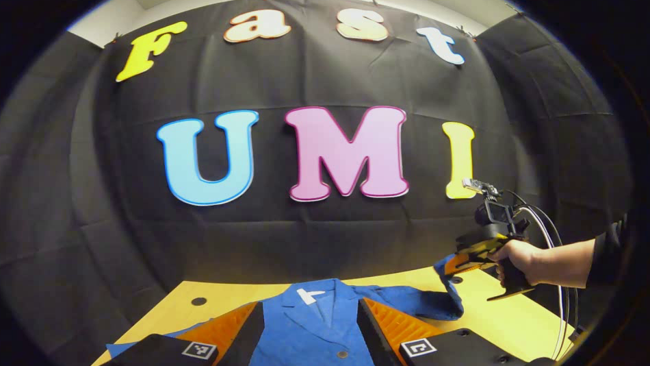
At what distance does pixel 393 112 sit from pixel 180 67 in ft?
2.445

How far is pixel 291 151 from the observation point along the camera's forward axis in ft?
2.122

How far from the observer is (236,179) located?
0.619 m

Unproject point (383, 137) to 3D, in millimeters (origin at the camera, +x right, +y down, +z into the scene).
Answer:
(186, -167, 667)

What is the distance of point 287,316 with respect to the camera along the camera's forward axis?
47.6cm

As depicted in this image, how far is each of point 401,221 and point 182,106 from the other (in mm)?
855

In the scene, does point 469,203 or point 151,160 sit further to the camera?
point 469,203

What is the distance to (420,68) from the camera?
2.178 feet

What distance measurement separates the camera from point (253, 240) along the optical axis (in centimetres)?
64.9

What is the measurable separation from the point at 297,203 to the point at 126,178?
0.629 m

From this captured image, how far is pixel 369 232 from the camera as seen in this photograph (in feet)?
2.339

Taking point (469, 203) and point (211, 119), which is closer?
point (211, 119)

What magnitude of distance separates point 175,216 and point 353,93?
0.735 meters

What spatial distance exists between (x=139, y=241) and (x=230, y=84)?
70.5 centimetres

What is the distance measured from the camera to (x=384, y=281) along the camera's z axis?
639 mm

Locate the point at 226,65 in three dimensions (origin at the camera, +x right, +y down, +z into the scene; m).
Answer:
(-0.309, -0.456, 0.575)

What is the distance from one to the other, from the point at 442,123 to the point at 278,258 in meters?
0.793

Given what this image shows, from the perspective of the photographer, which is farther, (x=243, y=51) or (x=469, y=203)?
(x=469, y=203)

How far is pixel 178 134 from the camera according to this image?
564mm

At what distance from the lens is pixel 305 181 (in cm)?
64.6

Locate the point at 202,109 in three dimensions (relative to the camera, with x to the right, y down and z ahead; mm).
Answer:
(-374, -277, 576)
